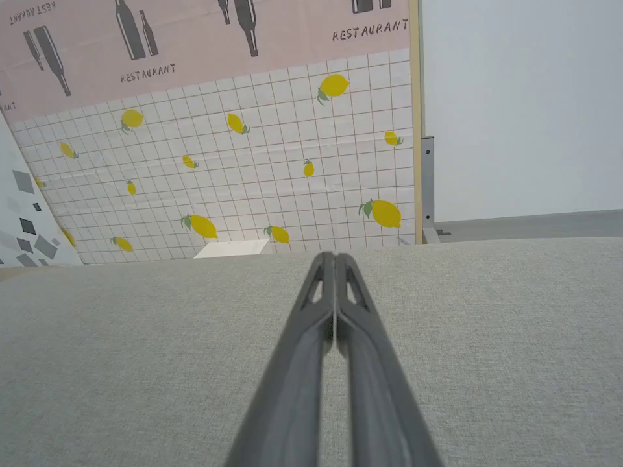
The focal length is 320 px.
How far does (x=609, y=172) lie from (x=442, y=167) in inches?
18.73

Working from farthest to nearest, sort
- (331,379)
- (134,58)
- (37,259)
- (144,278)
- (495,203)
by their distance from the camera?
(37,259)
(495,203)
(134,58)
(144,278)
(331,379)

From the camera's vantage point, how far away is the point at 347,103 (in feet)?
2.61

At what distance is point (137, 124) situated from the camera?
0.94 meters

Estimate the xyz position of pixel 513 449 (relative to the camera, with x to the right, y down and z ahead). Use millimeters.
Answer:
(119, 127, 182)

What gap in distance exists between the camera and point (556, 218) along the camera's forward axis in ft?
3.21

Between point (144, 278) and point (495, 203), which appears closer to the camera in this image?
point (144, 278)

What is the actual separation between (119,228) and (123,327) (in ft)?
2.99

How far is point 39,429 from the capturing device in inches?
9.92

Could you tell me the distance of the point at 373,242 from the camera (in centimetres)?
94.4

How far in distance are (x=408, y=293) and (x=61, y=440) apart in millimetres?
314

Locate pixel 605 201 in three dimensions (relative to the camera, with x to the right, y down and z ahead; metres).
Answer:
(0.893, -0.097, 0.922)

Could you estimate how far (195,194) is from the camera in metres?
1.01

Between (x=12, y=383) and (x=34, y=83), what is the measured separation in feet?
3.31

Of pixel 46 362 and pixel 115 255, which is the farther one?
pixel 115 255

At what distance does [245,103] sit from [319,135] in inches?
8.36

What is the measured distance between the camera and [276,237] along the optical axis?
1.02 meters

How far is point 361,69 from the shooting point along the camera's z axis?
75.5 cm

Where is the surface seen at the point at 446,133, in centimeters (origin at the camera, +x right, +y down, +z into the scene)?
(40.0, -29.6, 93.3)

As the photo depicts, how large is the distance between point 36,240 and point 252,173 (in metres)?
0.96

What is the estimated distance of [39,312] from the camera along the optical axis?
16.65 inches

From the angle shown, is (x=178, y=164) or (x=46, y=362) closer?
(x=46, y=362)

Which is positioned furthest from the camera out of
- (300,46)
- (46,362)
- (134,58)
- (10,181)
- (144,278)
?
(10,181)
